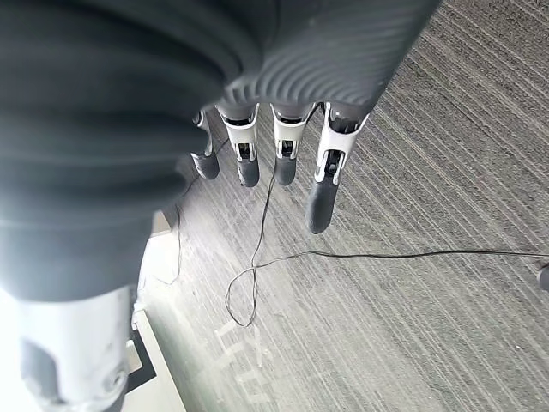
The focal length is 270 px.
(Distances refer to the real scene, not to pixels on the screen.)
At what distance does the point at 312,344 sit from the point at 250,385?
25.50 inches

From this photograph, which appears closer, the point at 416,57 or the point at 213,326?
the point at 416,57

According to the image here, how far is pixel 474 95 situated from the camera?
50.7 cm

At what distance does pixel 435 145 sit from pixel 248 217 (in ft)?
2.260

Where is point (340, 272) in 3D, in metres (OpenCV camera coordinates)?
(0.244, 0.158, 0.814)

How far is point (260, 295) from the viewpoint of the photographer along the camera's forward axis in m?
1.164

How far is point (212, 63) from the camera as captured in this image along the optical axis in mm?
55

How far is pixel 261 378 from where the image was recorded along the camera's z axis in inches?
51.89

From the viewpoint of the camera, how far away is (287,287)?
101.3cm

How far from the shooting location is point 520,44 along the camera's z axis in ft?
1.459

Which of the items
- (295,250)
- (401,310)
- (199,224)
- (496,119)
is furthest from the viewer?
(199,224)

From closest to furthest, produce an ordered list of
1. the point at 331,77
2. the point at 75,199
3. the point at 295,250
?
the point at 75,199
the point at 331,77
the point at 295,250

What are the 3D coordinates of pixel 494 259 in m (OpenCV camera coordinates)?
(0.469, 0.078, 0.537)

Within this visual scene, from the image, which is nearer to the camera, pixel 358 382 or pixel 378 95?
pixel 378 95

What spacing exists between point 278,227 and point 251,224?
0.500ft

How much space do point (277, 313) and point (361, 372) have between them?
367 mm

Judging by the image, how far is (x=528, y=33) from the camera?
0.433 m

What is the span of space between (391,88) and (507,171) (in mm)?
284

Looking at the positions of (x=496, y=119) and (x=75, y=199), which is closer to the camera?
(x=75, y=199)

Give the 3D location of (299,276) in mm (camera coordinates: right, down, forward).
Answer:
(139, 199, 949)

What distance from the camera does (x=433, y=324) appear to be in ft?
2.136

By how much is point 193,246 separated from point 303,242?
863 mm

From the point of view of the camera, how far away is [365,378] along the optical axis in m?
0.833
